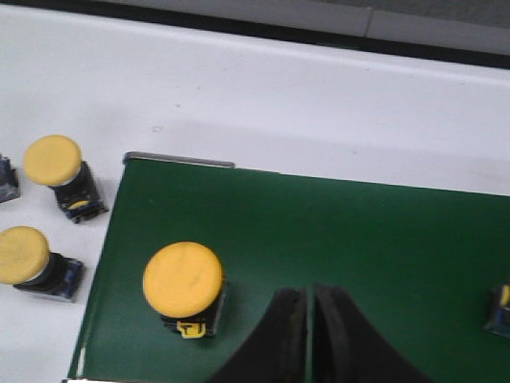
Estimate the camera's range to the yellow button at (182, 276). Reply in plain English. About 0.255 m from the camera.
I'd like to know the width of the yellow button at (182, 276). Reply in plain English. Somewhere near 0.042 m.
